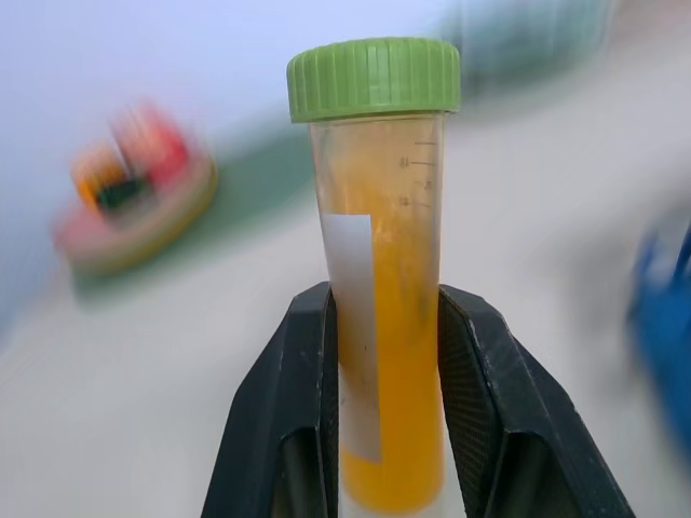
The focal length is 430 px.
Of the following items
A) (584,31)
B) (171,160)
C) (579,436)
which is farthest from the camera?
(171,160)

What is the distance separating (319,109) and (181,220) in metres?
0.408

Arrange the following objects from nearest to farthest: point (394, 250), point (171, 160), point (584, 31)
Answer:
point (394, 250), point (584, 31), point (171, 160)

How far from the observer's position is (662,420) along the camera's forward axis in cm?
17.4

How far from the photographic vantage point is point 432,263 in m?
0.084

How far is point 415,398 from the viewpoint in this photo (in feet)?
0.295

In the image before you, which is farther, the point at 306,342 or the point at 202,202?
the point at 202,202

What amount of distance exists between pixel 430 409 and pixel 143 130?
0.498 meters

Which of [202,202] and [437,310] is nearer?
[437,310]

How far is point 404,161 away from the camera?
0.076 meters

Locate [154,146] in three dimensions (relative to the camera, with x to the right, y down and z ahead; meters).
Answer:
(-0.215, -0.129, 0.481)

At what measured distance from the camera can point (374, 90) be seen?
7.0 cm

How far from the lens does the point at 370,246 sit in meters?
0.079

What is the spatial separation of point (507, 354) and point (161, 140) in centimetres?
49.9

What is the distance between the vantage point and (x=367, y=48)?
0.068m

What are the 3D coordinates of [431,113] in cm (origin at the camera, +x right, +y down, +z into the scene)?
(1.5, -2.6, 7.6)

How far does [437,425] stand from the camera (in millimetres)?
97

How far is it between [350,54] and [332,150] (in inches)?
0.64

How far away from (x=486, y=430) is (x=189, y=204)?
425 mm

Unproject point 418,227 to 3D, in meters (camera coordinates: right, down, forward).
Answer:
(0.014, -0.006, 0.080)

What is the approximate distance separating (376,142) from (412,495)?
7.9 centimetres

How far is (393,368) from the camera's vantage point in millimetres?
87

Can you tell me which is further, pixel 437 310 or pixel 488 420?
pixel 437 310
